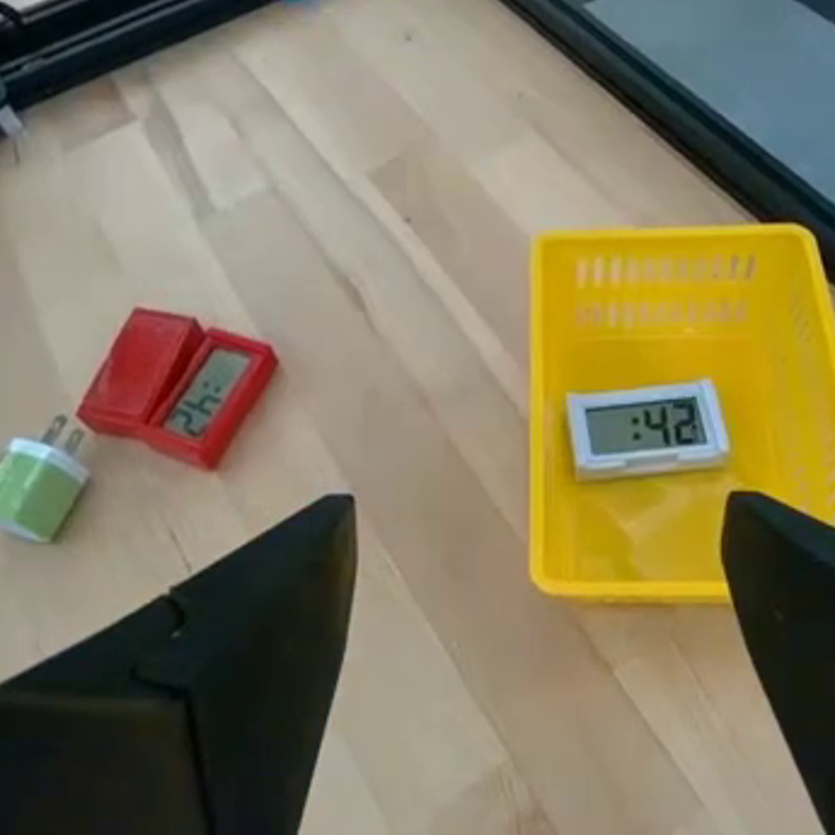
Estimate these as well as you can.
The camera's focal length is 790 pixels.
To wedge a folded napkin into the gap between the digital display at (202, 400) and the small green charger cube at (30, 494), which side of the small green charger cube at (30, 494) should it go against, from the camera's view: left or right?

right

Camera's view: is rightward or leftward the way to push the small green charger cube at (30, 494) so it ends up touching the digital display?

rightward

